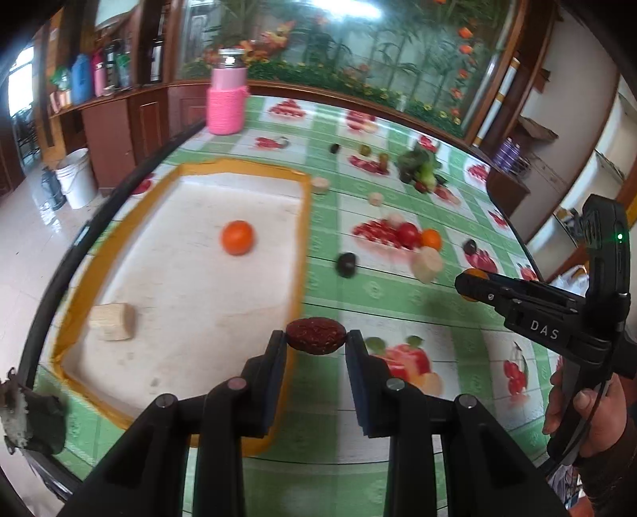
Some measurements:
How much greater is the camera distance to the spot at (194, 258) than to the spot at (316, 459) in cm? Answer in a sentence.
Relative to the camera, the spot at (194, 258) is deeper than the spot at (316, 459) by 8.2 cm.
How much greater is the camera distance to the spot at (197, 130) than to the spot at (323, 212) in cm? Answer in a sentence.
Relative to the camera, the spot at (197, 130) is deeper than the spot at (323, 212) by 9.3 cm.
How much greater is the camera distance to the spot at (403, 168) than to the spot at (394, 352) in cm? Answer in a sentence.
Relative to the camera, the spot at (403, 168) is deeper than the spot at (394, 352) by 23.6 cm.
